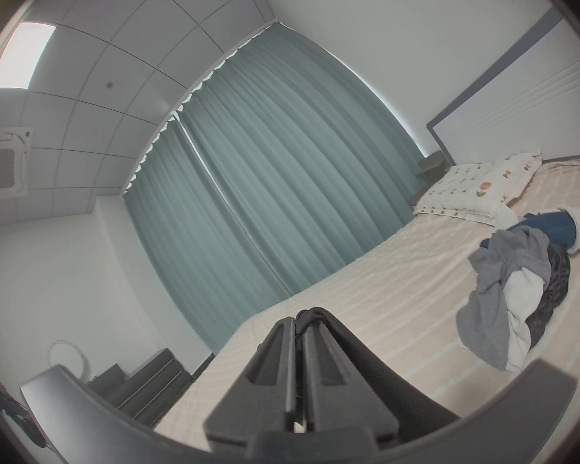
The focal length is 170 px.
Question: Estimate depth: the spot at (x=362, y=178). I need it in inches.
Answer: 52.4 in

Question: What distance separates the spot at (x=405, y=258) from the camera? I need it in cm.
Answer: 67.9 cm

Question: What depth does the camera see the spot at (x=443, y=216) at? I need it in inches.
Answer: 27.1 in

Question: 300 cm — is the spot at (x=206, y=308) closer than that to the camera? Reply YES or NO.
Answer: YES

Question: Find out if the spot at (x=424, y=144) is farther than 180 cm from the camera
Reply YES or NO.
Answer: NO

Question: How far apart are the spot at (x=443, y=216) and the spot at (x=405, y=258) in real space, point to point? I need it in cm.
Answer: 32.1 cm

